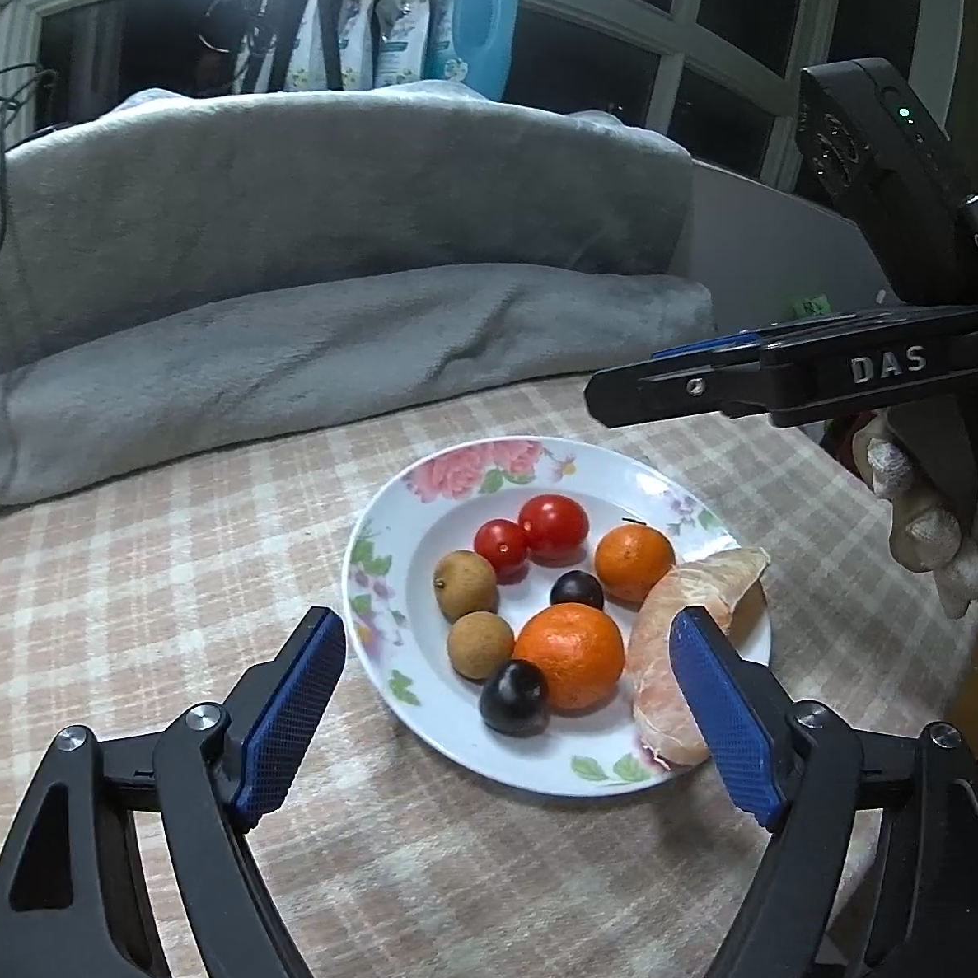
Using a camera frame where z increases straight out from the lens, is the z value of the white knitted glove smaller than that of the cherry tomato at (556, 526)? yes
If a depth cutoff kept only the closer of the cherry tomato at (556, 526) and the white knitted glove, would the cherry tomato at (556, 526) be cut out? yes
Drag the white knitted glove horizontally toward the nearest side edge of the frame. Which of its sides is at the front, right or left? right
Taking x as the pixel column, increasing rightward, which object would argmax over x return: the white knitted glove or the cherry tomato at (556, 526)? the white knitted glove
